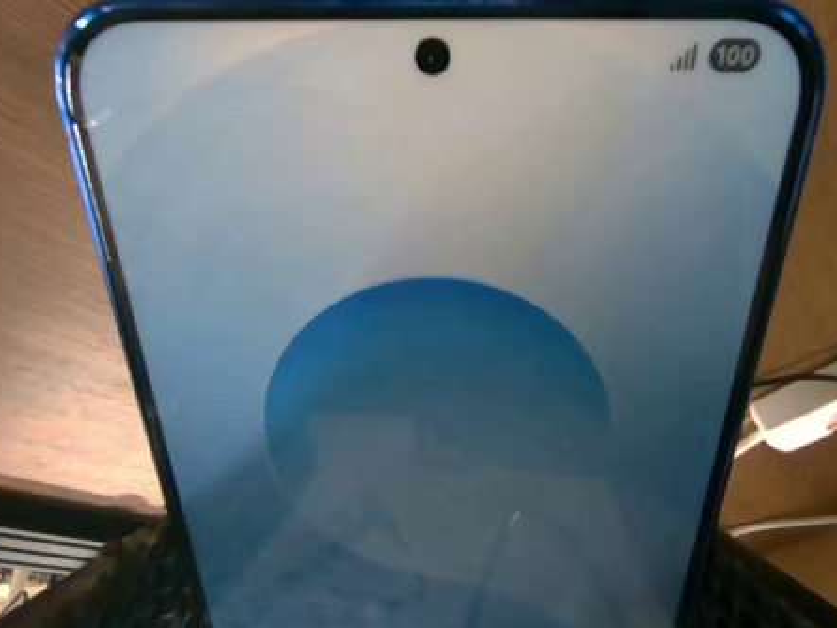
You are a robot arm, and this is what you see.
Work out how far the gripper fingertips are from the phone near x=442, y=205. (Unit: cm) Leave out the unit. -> 5.7
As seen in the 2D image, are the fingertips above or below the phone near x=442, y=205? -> below
